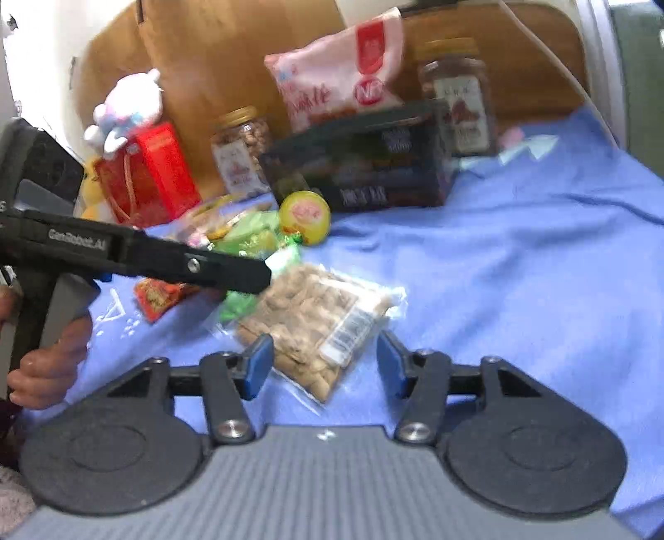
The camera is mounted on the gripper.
range to the blue cloth at column 519, row 258 (millimetres): 165
camera range to point column 466, row 452 (millimetres): 45
camera-to-point column 494, row 91 distance (millimetres): 340
deeper of point column 129, row 126 and point column 466, row 94: point column 129, row 126
camera-to-point column 226, row 193 distance (millimetres): 594
